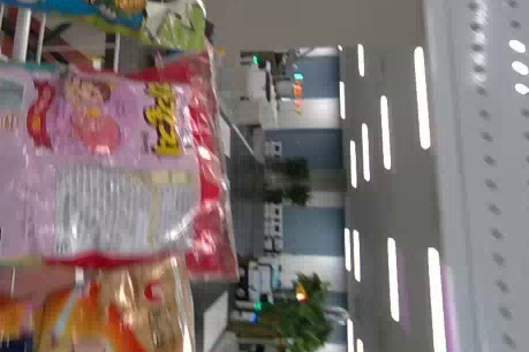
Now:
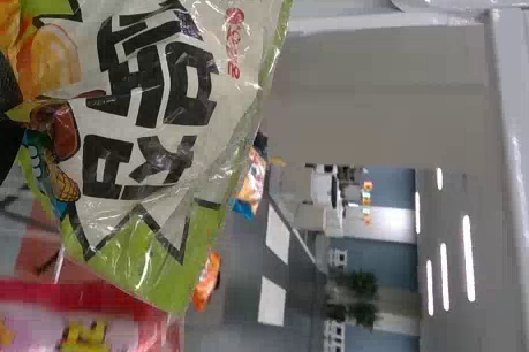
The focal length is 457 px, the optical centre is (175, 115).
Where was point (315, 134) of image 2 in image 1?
[254, 21]
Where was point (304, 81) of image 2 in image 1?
out of view
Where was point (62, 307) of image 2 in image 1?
[136, 76]
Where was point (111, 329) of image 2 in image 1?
[172, 85]
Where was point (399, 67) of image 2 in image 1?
out of view
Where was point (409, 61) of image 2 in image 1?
out of view
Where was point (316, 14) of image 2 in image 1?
out of view
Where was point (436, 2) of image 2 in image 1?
out of view
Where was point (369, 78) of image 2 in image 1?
out of view
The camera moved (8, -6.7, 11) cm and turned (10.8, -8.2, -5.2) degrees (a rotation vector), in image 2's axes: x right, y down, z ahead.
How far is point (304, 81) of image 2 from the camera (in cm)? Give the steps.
In image 1: out of view, so can't triangulate
Depth ≈ 159.0 cm
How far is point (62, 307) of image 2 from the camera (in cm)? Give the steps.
In image 1: (136, 76)
Lens distortion: small
Without the rotation = (136, 76) rotated by (-10.8, 8.2, 5.2) degrees = (201, 162)
Parallax in y = 162 − 307 = -145 px
Pixels from centre = 162 − 115 = 47 px
Depth = (focal length × move down − pixels from centre × move ahead) / parallax = (457 × (-6.7) − 47 × 11) / (-145) = (-3061.9 − 517) / (-145) = -3578.9 / (-145) = 24.7 cm
